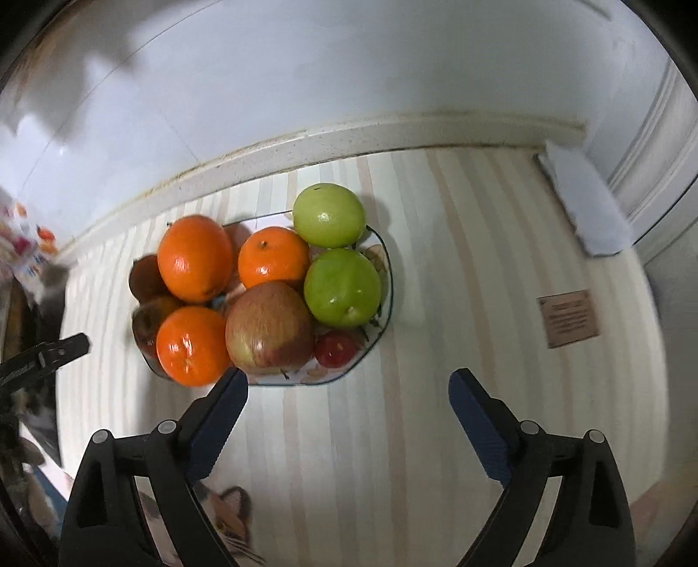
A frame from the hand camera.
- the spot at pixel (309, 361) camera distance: 19.7 centimeters
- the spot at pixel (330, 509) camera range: 17.1 centimeters
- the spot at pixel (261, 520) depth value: 17.2 centimeters
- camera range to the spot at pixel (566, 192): 21.1 centimeters
